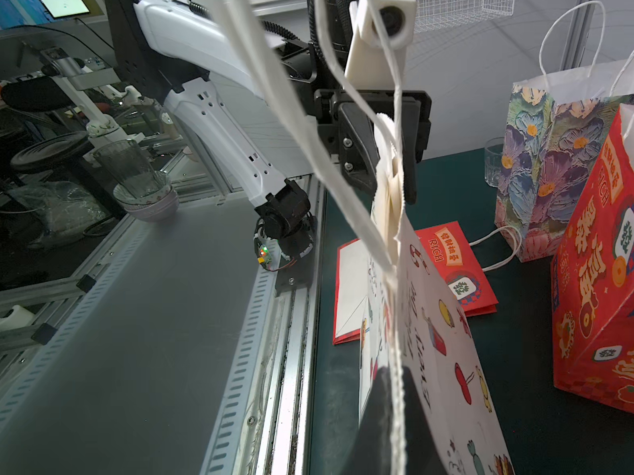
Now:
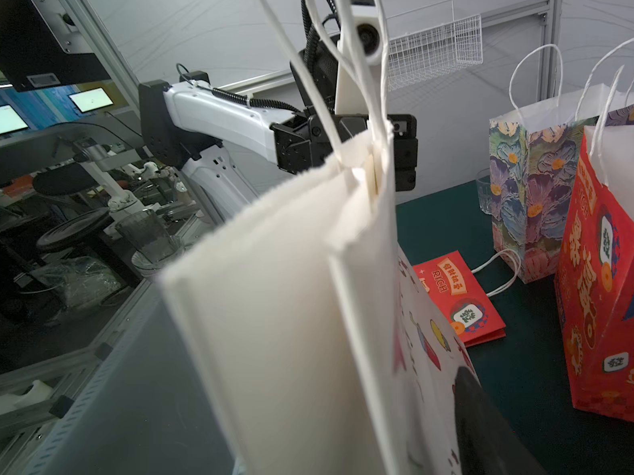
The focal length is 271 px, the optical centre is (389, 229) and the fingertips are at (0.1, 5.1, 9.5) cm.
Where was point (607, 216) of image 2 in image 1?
out of view
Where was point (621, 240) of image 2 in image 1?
out of view
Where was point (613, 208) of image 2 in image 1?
out of view
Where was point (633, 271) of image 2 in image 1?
out of view
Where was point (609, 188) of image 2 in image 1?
out of view
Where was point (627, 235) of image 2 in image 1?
out of view
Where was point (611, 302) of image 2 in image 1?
[620, 298]
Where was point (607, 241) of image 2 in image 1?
[628, 235]
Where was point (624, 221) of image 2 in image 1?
out of view
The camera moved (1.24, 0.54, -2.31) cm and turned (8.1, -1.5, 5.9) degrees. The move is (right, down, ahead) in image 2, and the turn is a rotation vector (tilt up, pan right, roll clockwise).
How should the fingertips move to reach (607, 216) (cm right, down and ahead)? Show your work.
In image 1: out of view, so can't triangulate
Depth ≈ 25.3 cm
Right of the camera = (x - centre x) × depth / focal length = (607 - 389) × 25.3 / 271 = 20.4 cm
Down from the camera = (y - centre y) × depth / focal length = (216 - 229) × 25.3 / 271 = -1.2 cm
From the fingertips = (right, down, depth) - fingertips = (20.4, -1.2, 25.3) - (0.1, 5.1, 9.5) = (20.3, -6.3, 15.8) cm
Is that point where the fingertips would close? no
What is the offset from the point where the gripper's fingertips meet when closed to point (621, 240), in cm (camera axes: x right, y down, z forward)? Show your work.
In image 1: out of view, so can't triangulate
Depth ≈ 22.9 cm
Right of the camera = (x - centre x) × depth / focal length = (621 - 389) × 22.9 / 271 = 19.6 cm
Down from the camera = (y - centre y) × depth / focal length = (240 - 229) × 22.9 / 271 = 0.9 cm
From the fingertips = (right, down, depth) - fingertips = (19.6, 0.9, 22.9) - (0.1, 5.1, 9.5) = (19.5, -4.2, 13.4) cm
Is that point where the fingertips would close? no
